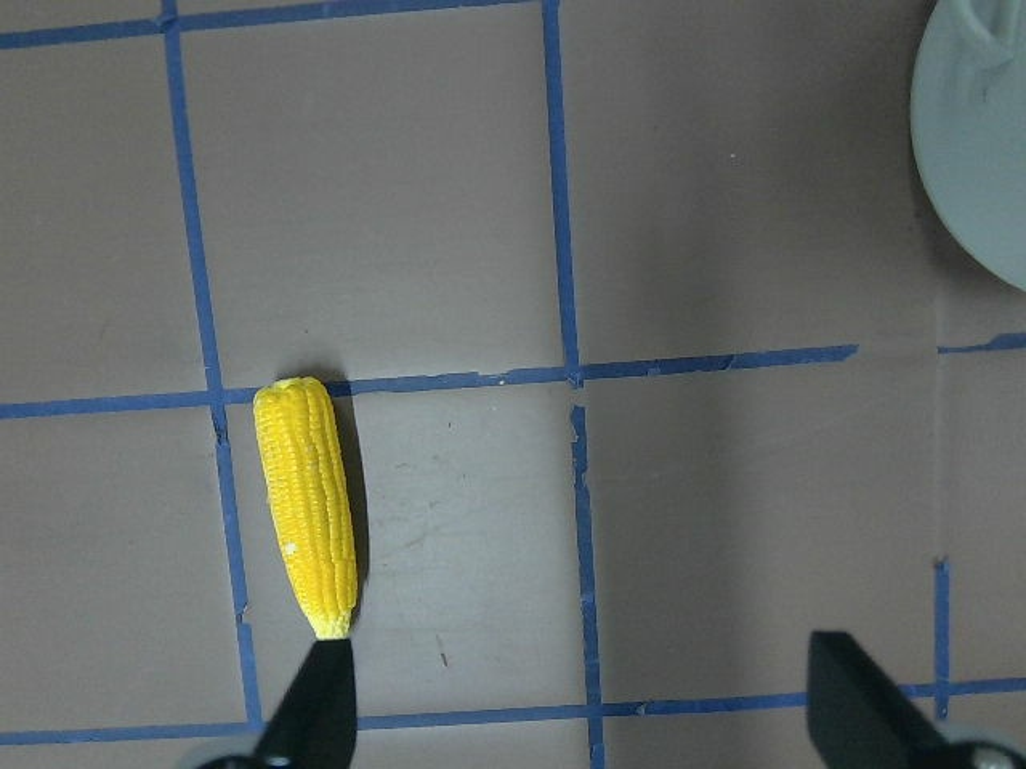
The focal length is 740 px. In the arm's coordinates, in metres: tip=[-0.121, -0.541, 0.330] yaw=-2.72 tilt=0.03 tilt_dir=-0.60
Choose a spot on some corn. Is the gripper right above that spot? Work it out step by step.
Corn: pixel (300, 455)
Where the gripper would land: (548, 428)
Offset right in the picture ~ -0.156 m
Offset up in the picture ~ -0.009 m
Picture right, in the arm's axes = (cos(yaw), sin(yaw)) = (cos(-2.72), sin(-2.72)) = (-0.912, -0.409)
Picture up, in the arm's axes = (-sin(yaw), cos(yaw)) = (0.409, -0.912)
Move = offset right * picture right + offset up * picture up = -0.156 * (-0.912, -0.409) + (-0.009) * (0.409, -0.912) = (0.139, 0.072) m
Goal = tip + move = (-0.121, -0.541) + (0.139, 0.072) = (0.018, -0.469) m
Length of the move = sqrt(0.139**2 + 0.072**2) = 0.157 m
Lined up (within 0.02 m)? 0.157 >= 0.02, so no
